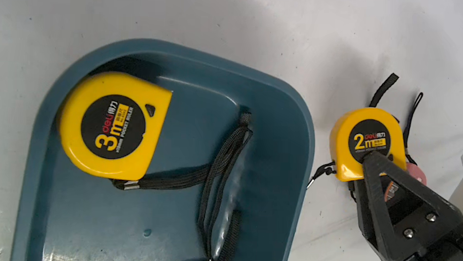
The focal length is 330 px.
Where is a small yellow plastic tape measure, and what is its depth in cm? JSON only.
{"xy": [114, 113], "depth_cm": 17.9}
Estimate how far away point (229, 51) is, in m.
0.246
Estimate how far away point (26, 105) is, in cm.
18.2
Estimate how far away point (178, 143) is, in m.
0.239
